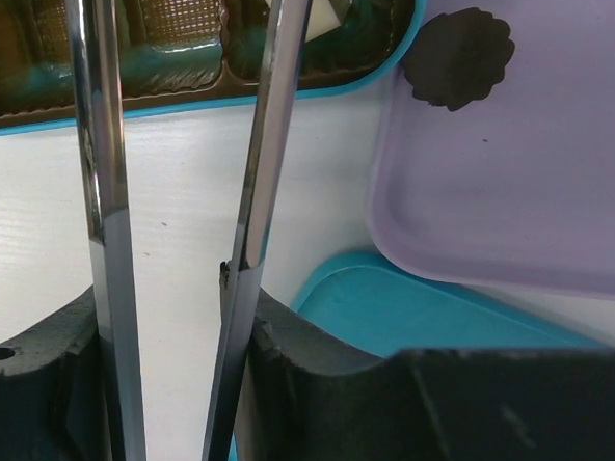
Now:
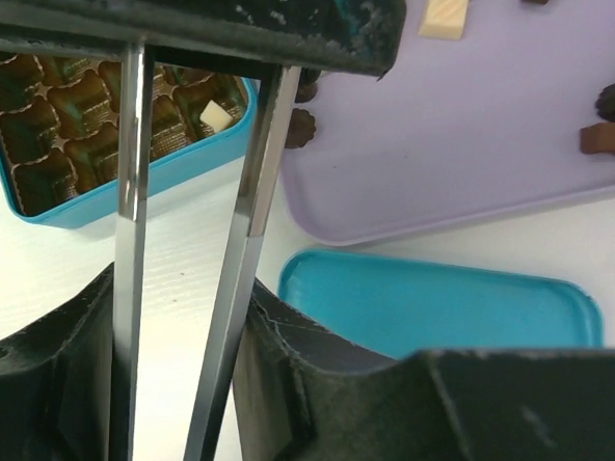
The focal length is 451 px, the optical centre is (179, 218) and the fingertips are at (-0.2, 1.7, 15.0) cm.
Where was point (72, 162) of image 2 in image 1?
out of view
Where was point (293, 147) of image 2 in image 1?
[439, 107]
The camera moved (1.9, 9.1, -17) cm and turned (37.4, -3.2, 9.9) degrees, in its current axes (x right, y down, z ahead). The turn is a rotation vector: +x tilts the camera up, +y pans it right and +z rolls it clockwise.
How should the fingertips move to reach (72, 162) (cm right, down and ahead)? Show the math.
In image 1: out of view, so can't triangulate
Depth by eye ≈ 32.2 cm
Right of the camera = (x - centre x) * depth / focal length = (72 - 179) * 32.2 / 451 = -7.6 cm
Down from the camera = (y - centre y) * depth / focal length = (162 - 218) * 32.2 / 451 = -4.0 cm
Offset = (right, down, depth) - fingertips = (-7.6, -4.0, 32.2) - (-0.2, 1.7, 15.0) = (-7.4, -5.7, 17.2) cm
Between the fingers? no
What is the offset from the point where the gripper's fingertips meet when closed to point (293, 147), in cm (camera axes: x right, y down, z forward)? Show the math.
In image 1: (439, 107)
Lens distortion: small
With the camera's turn undone = (439, 107) rotated by (-37.4, 3.2, -9.9) degrees = (484, 364)
Parallax in y = 364 - 147 = 217 px
Pixels from centre = 364 - 218 = 146 px
Depth = (focal length * move down - pixels from centre * move ahead) / parallax = (451 * 9.1 - 146 * (-17)) / 217 = (4104.1 - (-2482)) / 217 = 6586.1 / 217 = 30.4 cm
Right of the camera = (x - centre x) * depth / focal length = (293 - 179) * 30.4 / 451 = 7.7 cm
Down from the camera = (y - centre y) * depth / focal length = (147 - 218) * 30.4 / 451 = -4.8 cm
Offset = (right, down, depth) - fingertips = (7.7, -4.8, 30.4) - (-0.2, 1.7, 15.0) = (7.9, -6.5, 15.4) cm
Between the fingers? no
